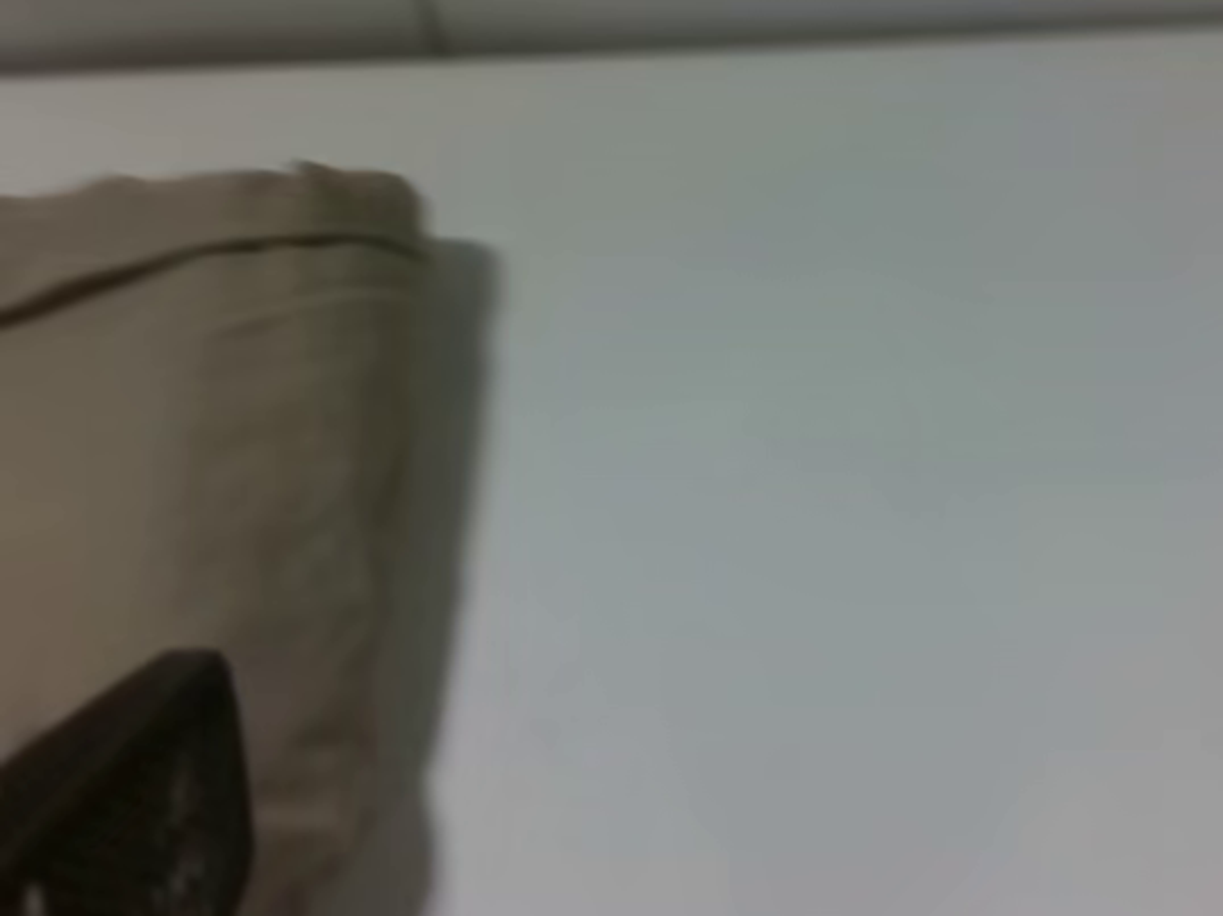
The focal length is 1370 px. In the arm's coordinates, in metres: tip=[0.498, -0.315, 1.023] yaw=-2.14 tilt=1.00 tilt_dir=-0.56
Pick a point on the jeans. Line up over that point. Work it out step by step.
Jeans: pixel (194, 403)
Going straight down, the gripper lands: below the picture
Error right in the picture ~ -0.170 m
Error up in the picture ~ 0.194 m
Picture right, in the arm's axes = (cos(yaw), sin(yaw)) = (cos(-2.14), sin(-2.14)) = (-0.539, -0.842)
Picture up, in the arm's axes = (-sin(yaw), cos(yaw)) = (0.842, -0.539)
Move = error right * picture right + error up * picture up = -0.170 * (-0.539, -0.842) + 0.194 * (0.842, -0.539) = (0.255, 0.039) m
Goal = tip + move = (0.498, -0.315) + (0.255, 0.039) = (0.753, -0.276) m
Length of the move = sqrt(0.255**2 + 0.039**2) = 0.258 m
Lined up before moving (within 0.02 m)? 0.258 >= 0.02, so no
